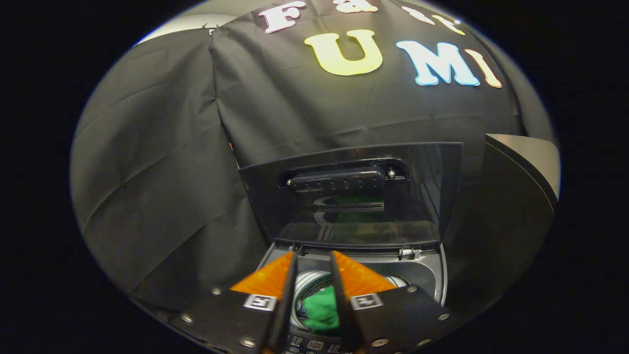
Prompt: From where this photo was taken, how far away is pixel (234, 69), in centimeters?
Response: 55.9 cm

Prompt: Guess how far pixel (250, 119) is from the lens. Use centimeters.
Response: 64.6 cm

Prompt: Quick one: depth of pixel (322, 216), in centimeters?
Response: 29.3 cm

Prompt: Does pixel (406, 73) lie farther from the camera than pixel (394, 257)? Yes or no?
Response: Yes

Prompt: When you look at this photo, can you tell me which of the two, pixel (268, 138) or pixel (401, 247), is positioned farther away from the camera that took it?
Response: Pixel (268, 138)

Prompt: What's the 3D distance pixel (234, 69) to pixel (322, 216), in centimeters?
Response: 81.3 cm

